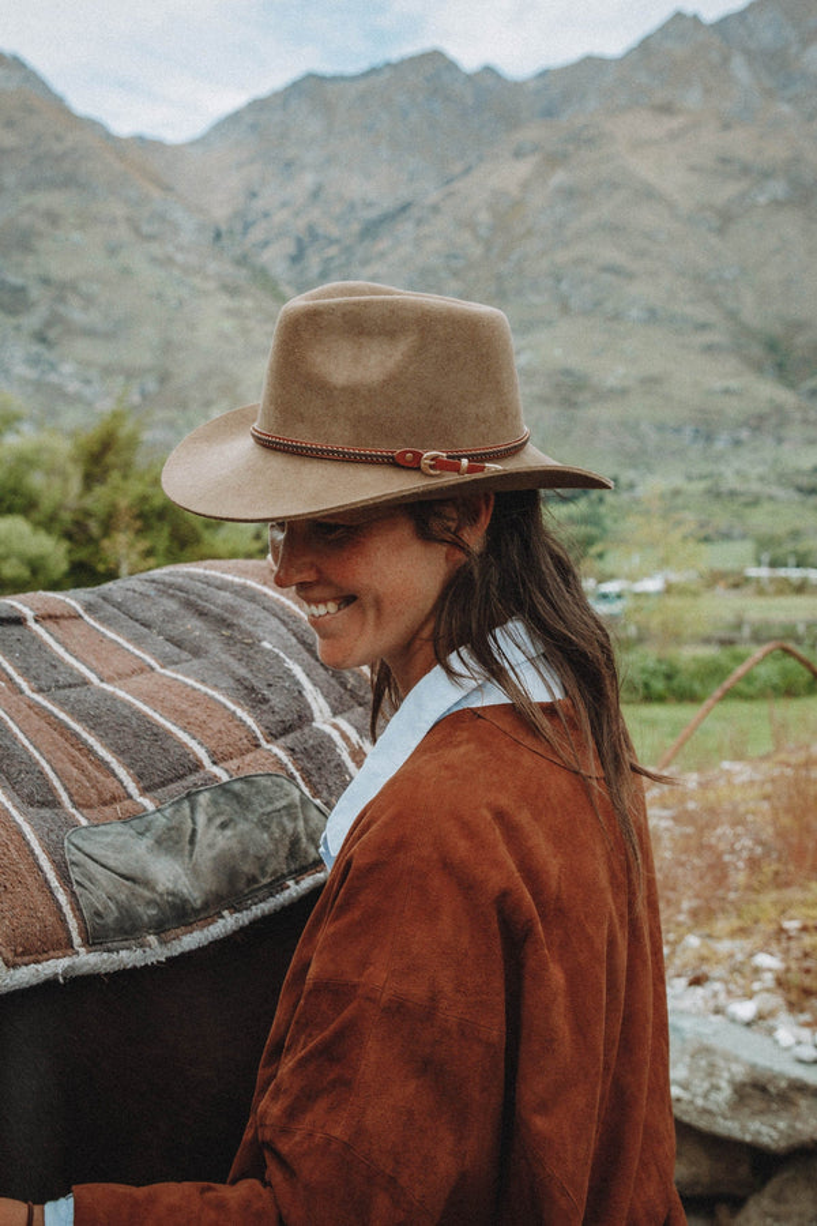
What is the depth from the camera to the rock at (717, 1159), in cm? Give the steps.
Opposite edges: (674, 1170), (758, 1170)
Real size across the view ≈ 22.0 cm
Size in the image = 758 - 674 = 84 px
Focal length ≈ 890 px
Distance = focal length · real size / size in the image = 890 · 22.0 / 84 = 233.1 cm
